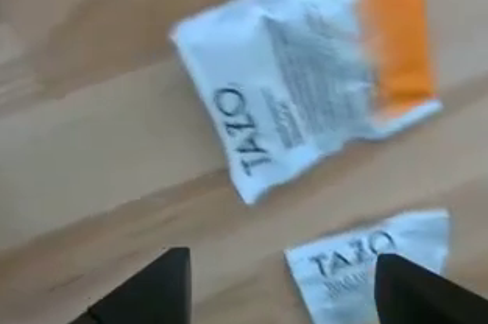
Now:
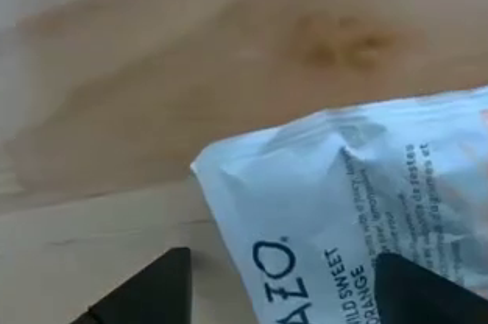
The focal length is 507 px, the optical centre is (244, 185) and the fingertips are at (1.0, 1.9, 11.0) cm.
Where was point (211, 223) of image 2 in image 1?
[184, 86]
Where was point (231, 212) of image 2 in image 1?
[199, 70]
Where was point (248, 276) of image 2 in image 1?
[215, 117]
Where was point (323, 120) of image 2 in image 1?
out of view
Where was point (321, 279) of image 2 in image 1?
[262, 111]
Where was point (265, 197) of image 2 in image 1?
[219, 56]
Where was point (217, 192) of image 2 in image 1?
[189, 56]
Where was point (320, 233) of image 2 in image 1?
[256, 77]
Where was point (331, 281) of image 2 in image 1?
[268, 112]
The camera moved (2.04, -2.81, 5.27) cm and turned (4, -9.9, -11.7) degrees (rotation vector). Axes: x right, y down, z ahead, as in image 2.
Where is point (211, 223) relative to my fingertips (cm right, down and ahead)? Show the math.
Same point in image 1: (184, 86)
Lens distortion: small
Corrected for the turn = (184, 86) rotated by (-4, 9.9, 11.7) degrees = (289, 121)
Shift in y = 121 − 223 = -102 px
Pixels from centre = 121 − 185 = -64 px
Depth = (focal length × move down − pixels from centre × move ahead) ÷ shift = (507 × (-2.81) − (-64) × 5.27) ÷ (-102) = (-1424.67 − (-337.28)) ÷ (-102) = -1087.39 ÷ (-102) = 10.7 cm
Right of the camera = (x − centre x) × depth ÷ focal length = (211 − 244) × 10.7 ÷ 507 = -0.7 cm
Down from the camera = (y − centre y) × depth ÷ focal length = (223 − 185) × 10.7 ÷ 507 = 0.8 cm
Offset = (right, down, depth) − fingertips = (-0.7, 0.8, 10.7) − (1.0, 1.9, 11.0) = (-1.7, -1.1, -0.3) cm
Is that point where the fingertips would close? maybe
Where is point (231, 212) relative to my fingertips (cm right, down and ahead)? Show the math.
Same point in image 1: (199, 70)
Lens distortion: small
Corrected for the turn = (199, 70) rotated by (-4, 9.9, 11.7) degrees = (307, 108)
Shift in y = 108 − 212 = -104 px
Pixels from centre = 108 − 185 = -77 px
Depth = (focal length × move down − pixels from centre × move ahead) ÷ shift = (507 × (-2.81) − (-77) × 5.27) ÷ (-104) = (-1424.67 − (-405.79)) ÷ (-104) = -1018.88 ÷ (-104) = 9.8 cm
Right of the camera = (x − centre x) × depth ÷ focal length = (231 − 244) × 9.8 ÷ 507 = -0.3 cm
Down from the camera = (y − centre y) × depth ÷ focal length = (212 − 185) × 9.8 ÷ 507 = 0.5 cm
Offset = (right, down, depth) − fingertips = (-0.3, 0.5, 9.8) − (1.0, 1.9, 11.0) = (-1.3, -1.4, -1.2) cm
Is that point where the fingertips would close? maybe
